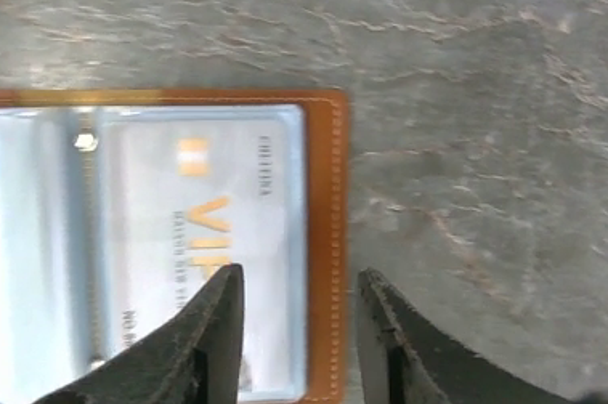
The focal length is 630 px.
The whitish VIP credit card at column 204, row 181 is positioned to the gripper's left.
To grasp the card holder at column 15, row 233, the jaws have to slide left.
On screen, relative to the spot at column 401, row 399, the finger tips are higher.
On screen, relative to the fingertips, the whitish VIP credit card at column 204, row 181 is higher.
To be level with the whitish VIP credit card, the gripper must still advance 46 mm.
